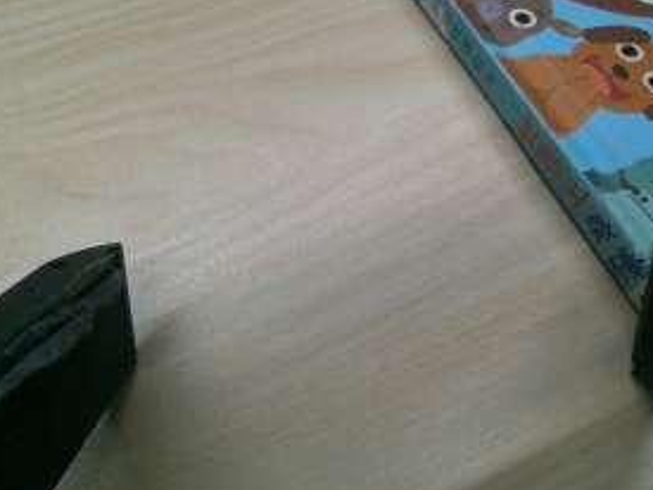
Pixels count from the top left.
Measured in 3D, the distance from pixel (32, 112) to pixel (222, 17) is 5.3 cm.
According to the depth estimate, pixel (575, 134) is 11.2 cm from the camera.
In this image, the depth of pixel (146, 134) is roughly 12.1 cm.
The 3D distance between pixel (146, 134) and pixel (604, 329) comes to 10.8 cm.
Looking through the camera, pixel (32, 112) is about 12.5 cm away.
